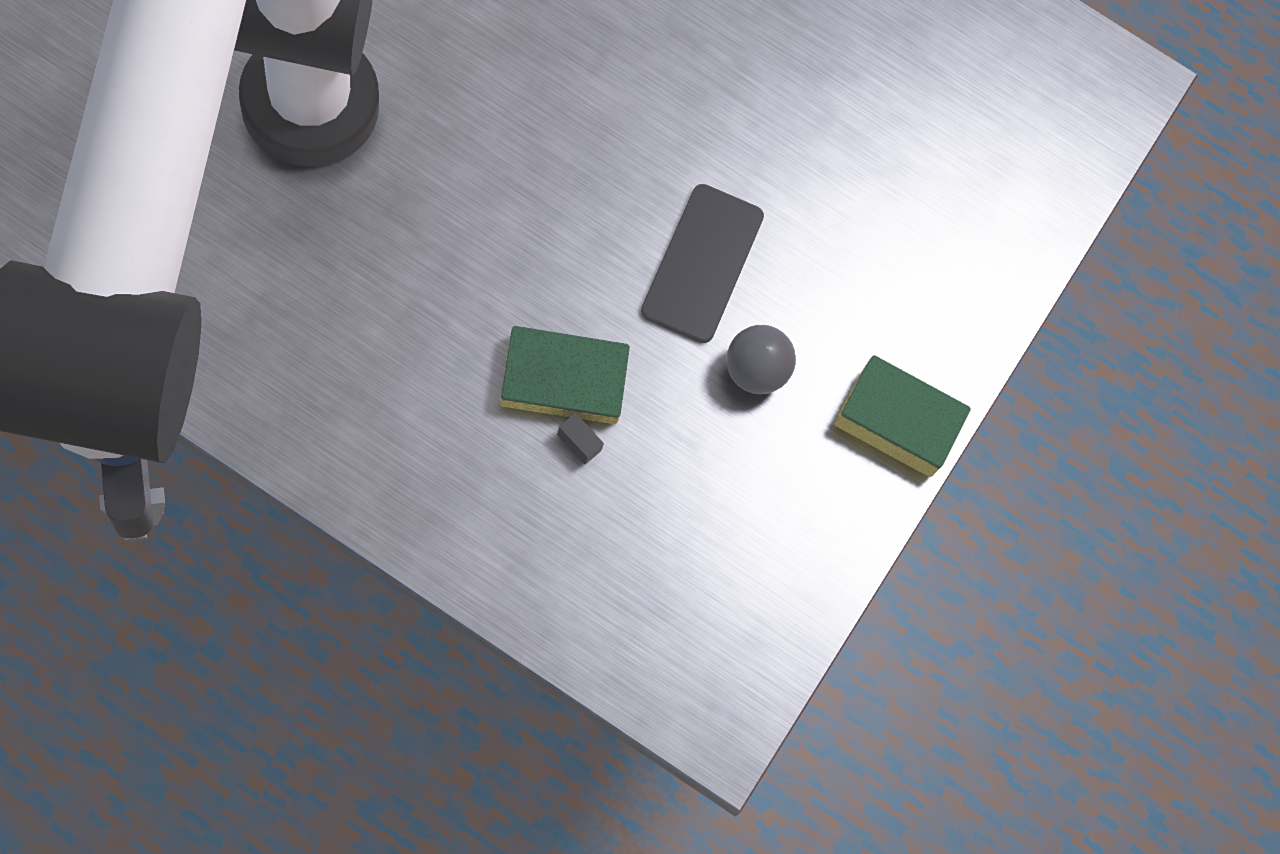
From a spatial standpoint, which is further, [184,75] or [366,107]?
[366,107]

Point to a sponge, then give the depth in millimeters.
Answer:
[903, 416], 1848 millimeters

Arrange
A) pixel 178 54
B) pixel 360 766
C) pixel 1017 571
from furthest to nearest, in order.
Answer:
pixel 1017 571 > pixel 360 766 > pixel 178 54

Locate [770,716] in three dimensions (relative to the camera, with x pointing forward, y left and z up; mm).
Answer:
(1783, -120, -266)

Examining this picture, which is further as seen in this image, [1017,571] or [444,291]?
[1017,571]

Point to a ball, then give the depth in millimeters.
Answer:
[761,359], 1819 millimeters

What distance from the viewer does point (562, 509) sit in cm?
181.8

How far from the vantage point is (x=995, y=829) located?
8.577 feet

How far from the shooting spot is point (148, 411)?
3.683 ft

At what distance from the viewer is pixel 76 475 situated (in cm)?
260.6

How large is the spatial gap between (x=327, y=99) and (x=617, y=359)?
36.7 centimetres

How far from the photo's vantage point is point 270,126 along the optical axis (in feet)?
6.107

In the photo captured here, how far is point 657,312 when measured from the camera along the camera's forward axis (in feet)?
6.172

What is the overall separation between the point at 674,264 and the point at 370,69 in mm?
352

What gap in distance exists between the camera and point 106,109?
1.164m

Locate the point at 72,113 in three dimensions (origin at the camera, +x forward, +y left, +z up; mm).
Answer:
(1878, 549, 303)

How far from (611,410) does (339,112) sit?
0.393 m

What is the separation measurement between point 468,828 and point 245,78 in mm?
1093

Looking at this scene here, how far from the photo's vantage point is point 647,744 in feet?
5.779
